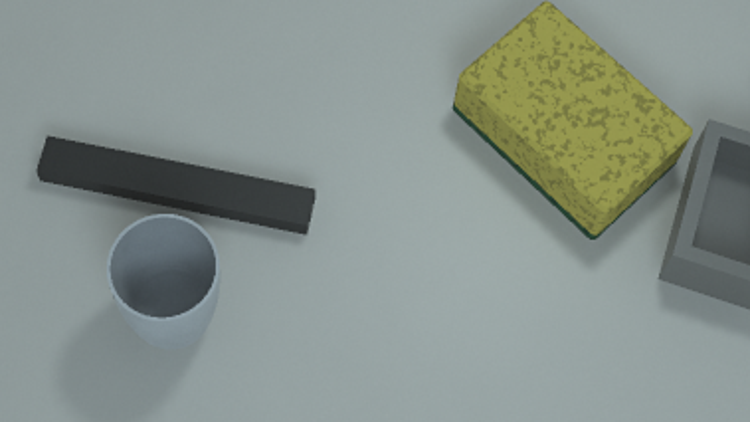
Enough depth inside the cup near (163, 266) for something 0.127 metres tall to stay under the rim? no
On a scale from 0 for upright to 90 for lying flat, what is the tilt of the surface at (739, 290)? 0°
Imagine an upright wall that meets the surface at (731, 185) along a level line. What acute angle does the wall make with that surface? 90°
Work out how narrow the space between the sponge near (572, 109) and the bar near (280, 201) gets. 0.087 metres
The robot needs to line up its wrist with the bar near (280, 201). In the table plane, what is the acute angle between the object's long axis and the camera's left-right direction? 11°
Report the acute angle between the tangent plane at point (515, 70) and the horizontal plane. 0°
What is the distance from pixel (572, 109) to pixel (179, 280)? 0.211 metres
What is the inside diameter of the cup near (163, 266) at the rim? 0.048 metres
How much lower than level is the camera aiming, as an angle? 68°
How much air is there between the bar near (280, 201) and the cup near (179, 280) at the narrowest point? 0.030 metres
